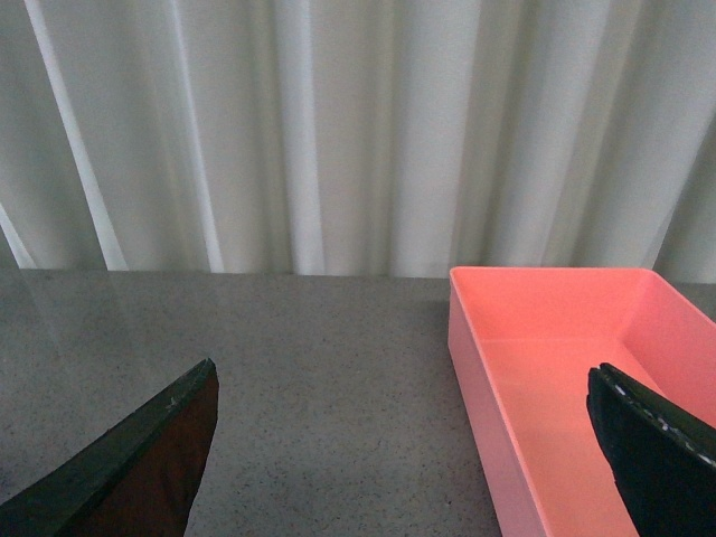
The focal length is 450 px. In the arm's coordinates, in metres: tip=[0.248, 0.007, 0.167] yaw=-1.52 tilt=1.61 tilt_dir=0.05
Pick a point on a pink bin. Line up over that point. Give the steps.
Pink bin: at (469, 368)
Where the gripper would land: below the picture
Offset right in the picture: about 0.096 m
Offset up in the picture: about 0.264 m
Picture right, in the arm's axes = (cos(yaw), sin(yaw)) = (cos(-1.52), sin(-1.52)) = (0.051, -0.999)
Picture up, in the arm's axes = (-sin(yaw), cos(yaw)) = (0.999, 0.051)
Move = offset right * picture right + offset up * picture up = 0.096 * (0.051, -0.999) + 0.264 * (0.999, 0.051) = (0.269, -0.082) m
Target = tip + move = (0.248, 0.007) + (0.269, -0.082) = (0.517, -0.075) m
Length of the move = sqrt(0.269^2 + (-0.082)^2) = 0.281 m
Lined up before moving (within 0.02 m)? 0.281 >= 0.02, so no
